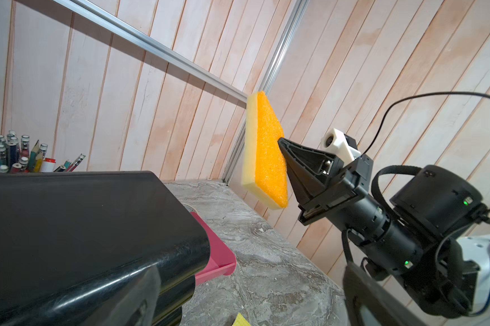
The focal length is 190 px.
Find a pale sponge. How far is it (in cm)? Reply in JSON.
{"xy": [265, 166], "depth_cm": 18.1}
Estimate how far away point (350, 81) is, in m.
0.66
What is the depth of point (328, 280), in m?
0.58
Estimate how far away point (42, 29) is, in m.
0.35
